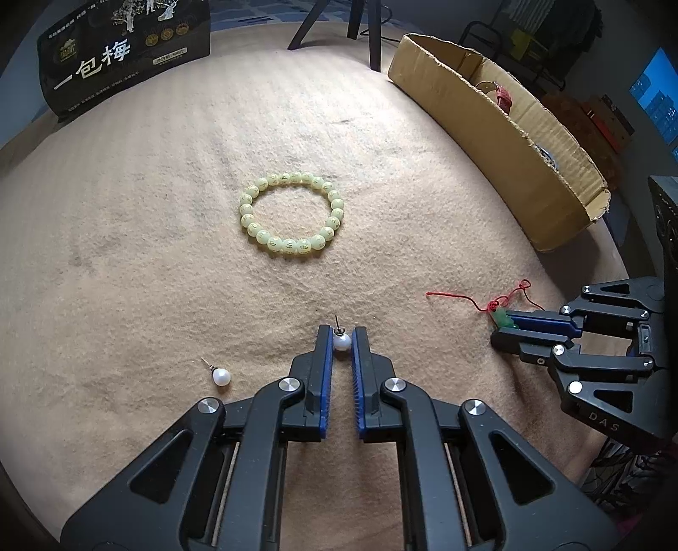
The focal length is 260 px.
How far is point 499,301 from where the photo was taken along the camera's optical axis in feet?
0.500

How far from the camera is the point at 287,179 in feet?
0.509

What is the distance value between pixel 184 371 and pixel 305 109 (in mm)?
211

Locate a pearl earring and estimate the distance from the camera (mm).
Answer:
(341, 341), 122 mm

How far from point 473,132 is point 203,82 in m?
0.270

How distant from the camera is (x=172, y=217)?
5.30 inches

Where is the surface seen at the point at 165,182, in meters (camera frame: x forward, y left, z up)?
(0.143, 0.119, 0.058)

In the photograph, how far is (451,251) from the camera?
159mm

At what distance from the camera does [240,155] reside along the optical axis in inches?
6.31

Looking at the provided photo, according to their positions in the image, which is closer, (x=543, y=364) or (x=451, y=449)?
(x=451, y=449)

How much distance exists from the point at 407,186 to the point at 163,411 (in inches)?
8.02

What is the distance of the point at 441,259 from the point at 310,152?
0.115 meters

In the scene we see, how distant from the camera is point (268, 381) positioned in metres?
0.112

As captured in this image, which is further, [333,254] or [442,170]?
[442,170]

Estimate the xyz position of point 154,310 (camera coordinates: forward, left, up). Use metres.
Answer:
(0.112, 0.098, -0.023)

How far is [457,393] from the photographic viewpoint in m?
0.124

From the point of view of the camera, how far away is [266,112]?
0.184 meters
